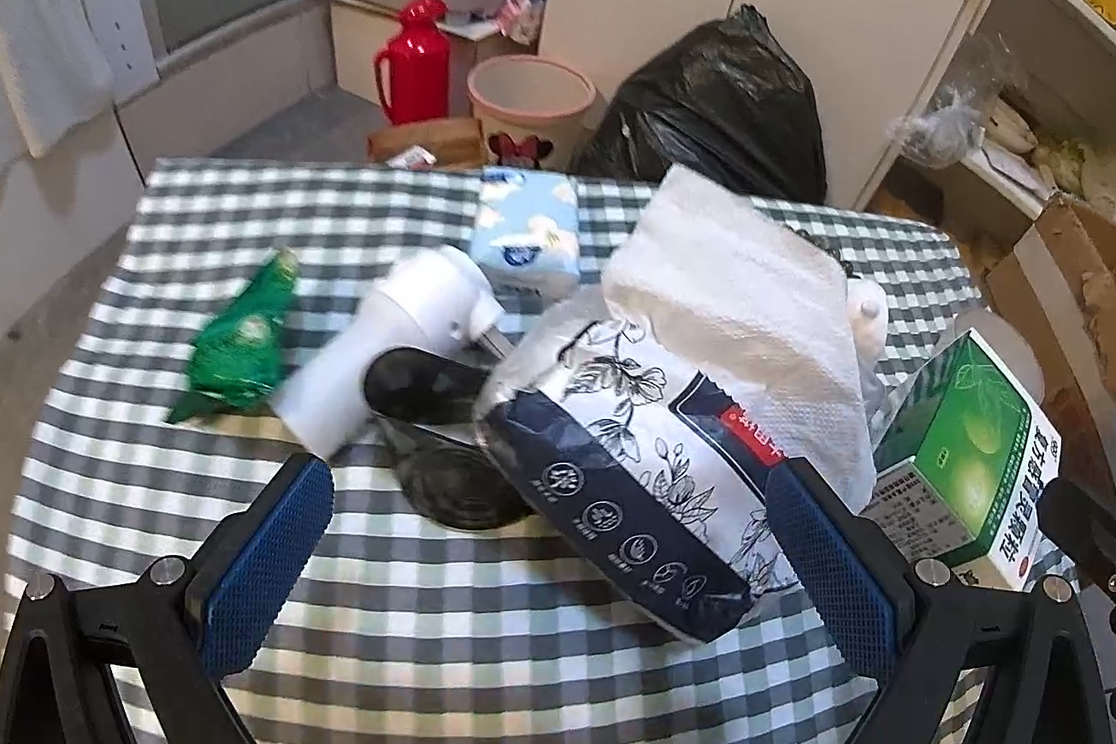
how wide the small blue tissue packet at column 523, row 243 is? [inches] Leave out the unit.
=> 2
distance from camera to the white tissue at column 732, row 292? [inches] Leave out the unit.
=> 5
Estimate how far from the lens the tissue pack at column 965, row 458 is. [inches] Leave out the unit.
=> 5
